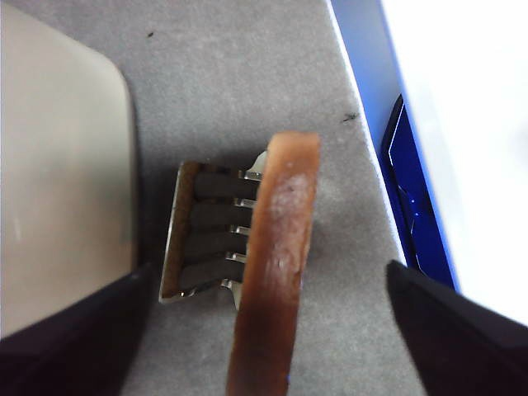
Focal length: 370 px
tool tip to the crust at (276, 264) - 2.1 cm
